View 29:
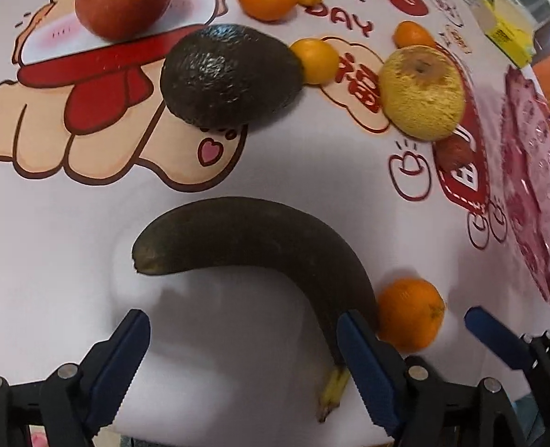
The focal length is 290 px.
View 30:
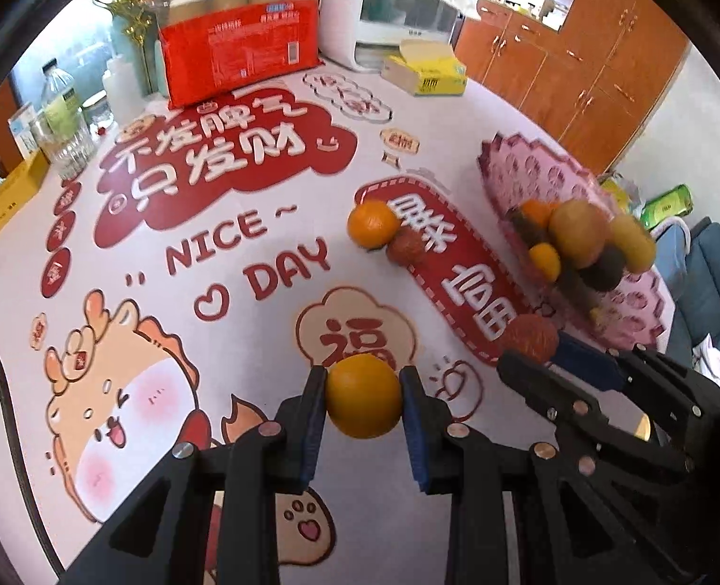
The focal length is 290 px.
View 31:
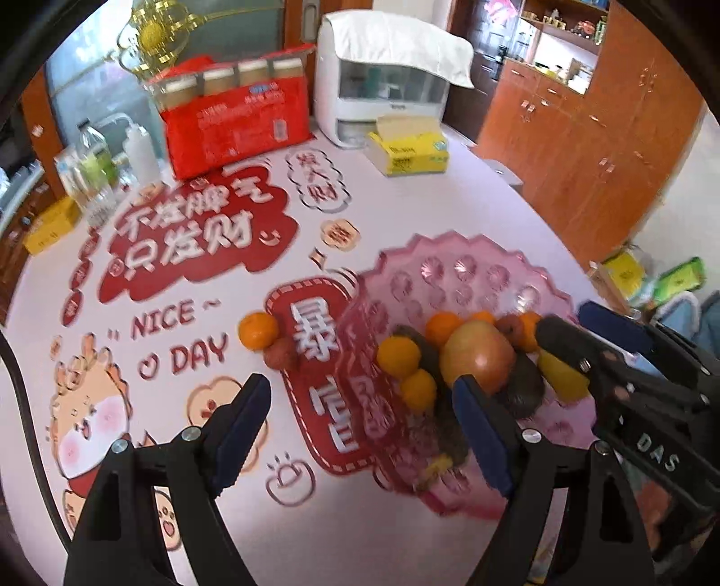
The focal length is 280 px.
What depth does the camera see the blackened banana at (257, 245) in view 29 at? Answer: It's 0.121 metres away.
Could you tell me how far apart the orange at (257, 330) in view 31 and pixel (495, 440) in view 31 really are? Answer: About 0.214 metres.
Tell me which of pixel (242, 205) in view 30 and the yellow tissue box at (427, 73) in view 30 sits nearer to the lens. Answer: That's pixel (242, 205) in view 30.
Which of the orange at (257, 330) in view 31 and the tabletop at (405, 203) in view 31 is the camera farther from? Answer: The farther one is the tabletop.
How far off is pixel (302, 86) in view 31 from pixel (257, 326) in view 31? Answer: Around 0.456 metres, point to point.
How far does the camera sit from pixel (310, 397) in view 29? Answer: Somewhere near 0.143 metres.
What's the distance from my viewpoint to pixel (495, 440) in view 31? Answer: Roughly 0.071 metres from the viewpoint.
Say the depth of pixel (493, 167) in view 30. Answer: Looks like 0.245 metres.
